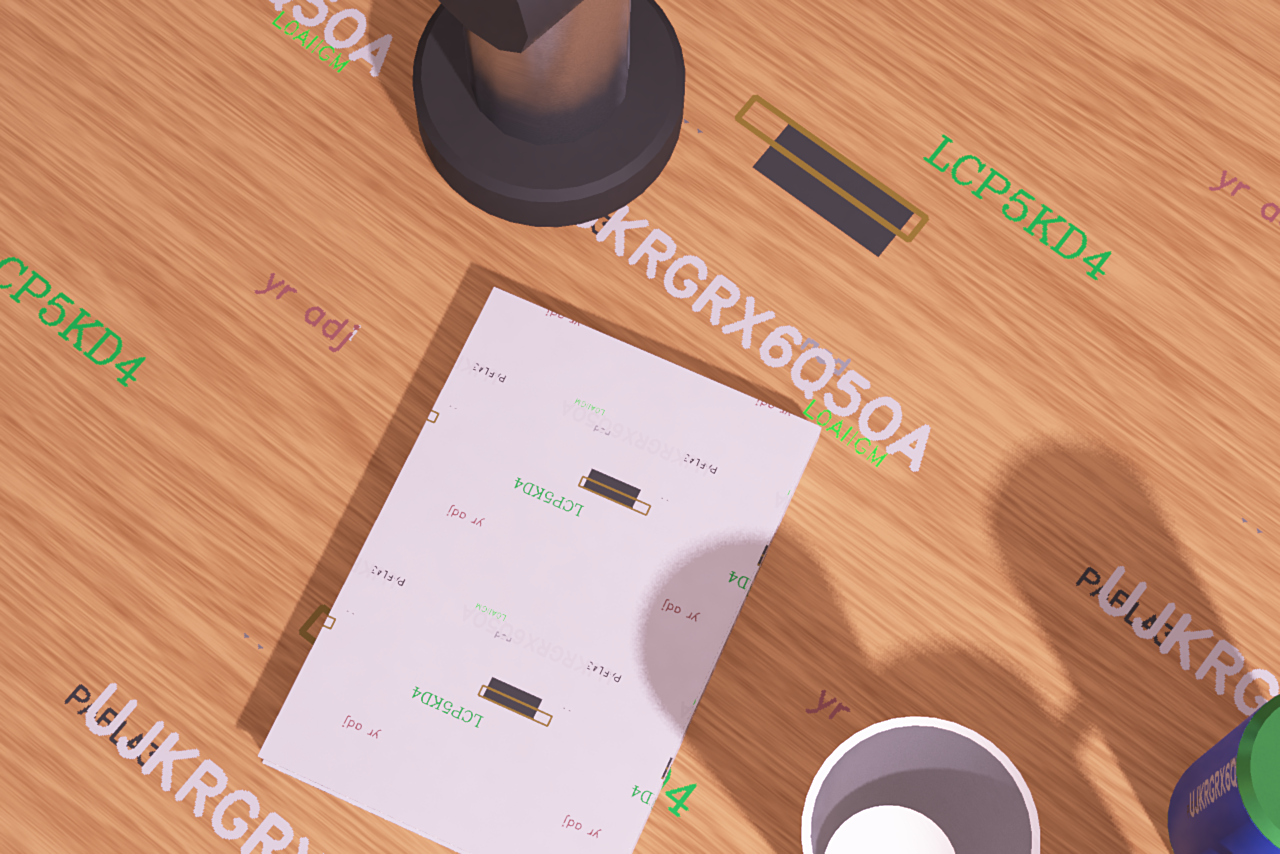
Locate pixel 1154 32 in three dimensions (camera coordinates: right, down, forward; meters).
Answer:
(0.229, -0.176, 1.118)

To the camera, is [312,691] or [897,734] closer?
[897,734]

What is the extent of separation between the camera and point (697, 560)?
102.2cm

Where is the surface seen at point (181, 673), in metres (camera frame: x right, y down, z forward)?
(-0.186, 0.100, 1.019)

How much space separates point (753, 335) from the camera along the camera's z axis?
3.507ft

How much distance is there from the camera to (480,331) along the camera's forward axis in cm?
105.1

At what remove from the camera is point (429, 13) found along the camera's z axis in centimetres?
111.5

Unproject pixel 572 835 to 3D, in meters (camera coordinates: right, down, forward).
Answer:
(-0.027, 0.161, 0.986)

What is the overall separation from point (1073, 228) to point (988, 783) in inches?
10.80

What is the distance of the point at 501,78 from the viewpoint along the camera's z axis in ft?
3.307

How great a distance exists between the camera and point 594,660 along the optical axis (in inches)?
39.68

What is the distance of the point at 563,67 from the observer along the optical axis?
99.0 cm

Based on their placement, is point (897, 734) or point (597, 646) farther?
point (597, 646)

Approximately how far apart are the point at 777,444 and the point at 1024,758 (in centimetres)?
16.2

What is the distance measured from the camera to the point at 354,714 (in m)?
0.999

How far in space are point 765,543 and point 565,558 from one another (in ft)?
0.269

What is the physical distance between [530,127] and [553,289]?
7.3 cm

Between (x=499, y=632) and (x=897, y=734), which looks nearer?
(x=897, y=734)

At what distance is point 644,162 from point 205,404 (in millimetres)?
211

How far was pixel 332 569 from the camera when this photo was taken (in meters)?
1.034
